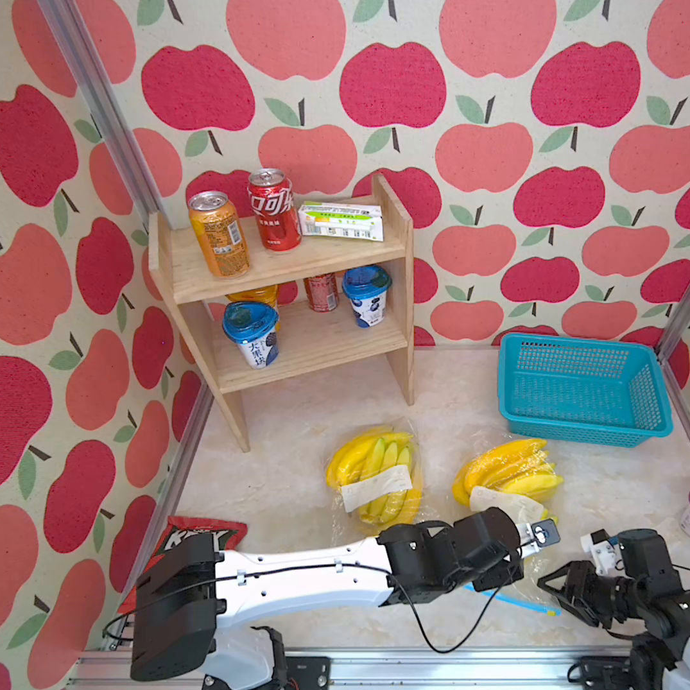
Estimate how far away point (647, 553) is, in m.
0.664
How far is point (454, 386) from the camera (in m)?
1.166
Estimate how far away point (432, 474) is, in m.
1.002
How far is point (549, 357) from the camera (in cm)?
114.0
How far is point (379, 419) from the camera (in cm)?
109.5
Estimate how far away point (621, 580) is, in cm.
72.2
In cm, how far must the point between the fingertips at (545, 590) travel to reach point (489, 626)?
11.5
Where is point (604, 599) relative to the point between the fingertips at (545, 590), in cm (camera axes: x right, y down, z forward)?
6.2, -3.0, -10.2
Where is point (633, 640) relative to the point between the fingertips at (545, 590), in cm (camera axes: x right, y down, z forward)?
9.9, 2.4, -11.9
